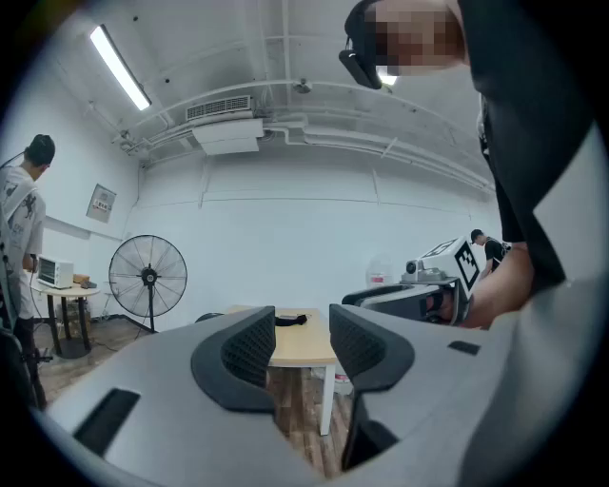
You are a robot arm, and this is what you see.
estimated 3D distance, the spot at (315, 146) to the spot at (201, 174) (metres) ... 2.0
estimated 3D distance, the spot at (420, 185) to the spot at (337, 150) (metres) ... 1.7
estimated 3D distance, the spot at (291, 266) to the spot at (200, 228) (metres) ... 1.5
far object the spot at (337, 150) vs the spot at (291, 266) ... spot at (337, 150)
the spot at (200, 228) depth value (metres) ... 1.8
the spot at (201, 174) distance from lens (metres) ... 2.0
farther from viewpoint the spot at (315, 146) vs the spot at (194, 134) ... spot at (315, 146)
